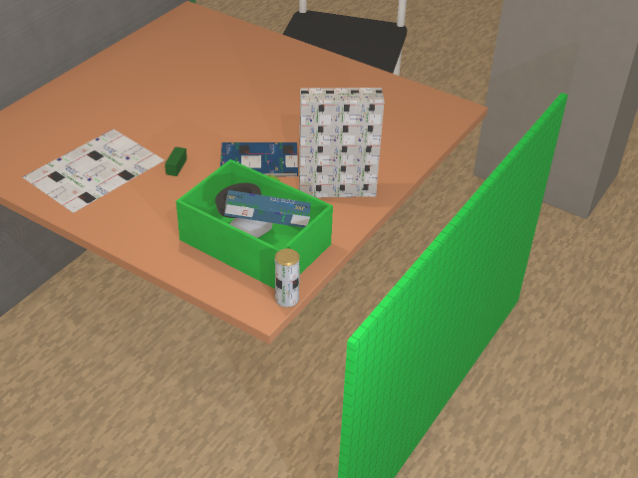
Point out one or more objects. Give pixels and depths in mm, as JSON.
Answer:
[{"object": "book", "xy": [263, 156], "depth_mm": 2422}, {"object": "block", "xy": [175, 161], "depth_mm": 2352}]

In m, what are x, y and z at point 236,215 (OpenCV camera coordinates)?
(-0.186, -0.053, 2.077)

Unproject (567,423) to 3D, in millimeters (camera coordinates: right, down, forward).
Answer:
(719, 534, 2651)

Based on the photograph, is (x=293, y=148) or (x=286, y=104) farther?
(x=286, y=104)

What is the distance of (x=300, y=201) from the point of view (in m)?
2.10

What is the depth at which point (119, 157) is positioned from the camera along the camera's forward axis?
7.939ft

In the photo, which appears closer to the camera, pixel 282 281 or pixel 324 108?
pixel 282 281

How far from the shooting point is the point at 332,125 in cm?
217.5

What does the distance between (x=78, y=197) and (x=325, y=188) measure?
0.62m

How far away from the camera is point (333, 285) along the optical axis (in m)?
3.05

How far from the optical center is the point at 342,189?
2.30 metres

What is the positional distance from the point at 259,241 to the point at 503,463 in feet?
3.41

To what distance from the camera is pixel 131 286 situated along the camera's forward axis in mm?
3025

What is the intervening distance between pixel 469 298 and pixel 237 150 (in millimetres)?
728

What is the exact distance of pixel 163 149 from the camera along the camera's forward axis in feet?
8.04

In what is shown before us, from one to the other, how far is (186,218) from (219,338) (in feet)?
2.72

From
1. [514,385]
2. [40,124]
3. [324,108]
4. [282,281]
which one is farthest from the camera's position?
[514,385]

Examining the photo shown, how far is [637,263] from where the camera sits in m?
3.18
